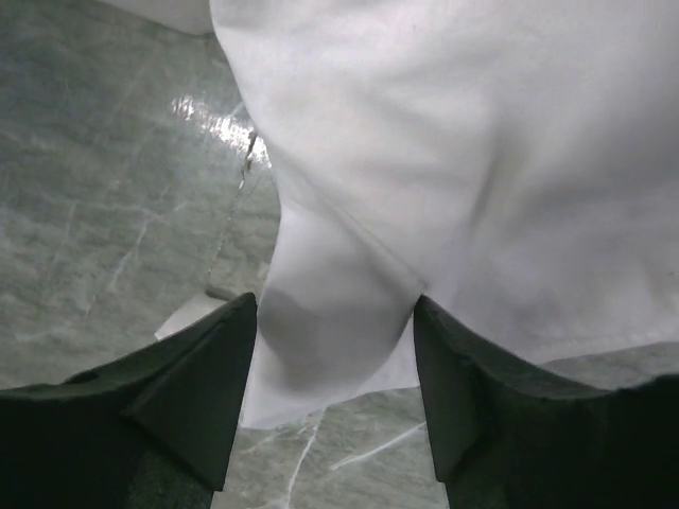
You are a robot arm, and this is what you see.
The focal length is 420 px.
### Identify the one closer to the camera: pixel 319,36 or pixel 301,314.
Pixel 319,36

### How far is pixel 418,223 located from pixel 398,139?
2.5 centimetres

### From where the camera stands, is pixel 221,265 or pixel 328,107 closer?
Pixel 328,107

